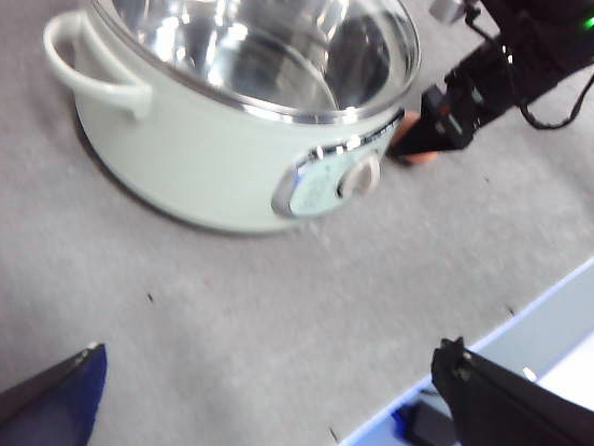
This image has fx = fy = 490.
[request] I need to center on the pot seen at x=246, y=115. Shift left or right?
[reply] Left for the pot seen at x=246, y=115.
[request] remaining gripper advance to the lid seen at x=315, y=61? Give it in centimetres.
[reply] Looks like 37.9 cm.
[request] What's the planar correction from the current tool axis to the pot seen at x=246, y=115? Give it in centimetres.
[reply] It's 1.5 cm to the left and 5.1 cm up.
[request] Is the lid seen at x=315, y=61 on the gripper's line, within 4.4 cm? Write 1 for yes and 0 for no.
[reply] 0
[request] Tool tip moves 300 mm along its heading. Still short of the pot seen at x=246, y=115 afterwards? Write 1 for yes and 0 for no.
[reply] 0
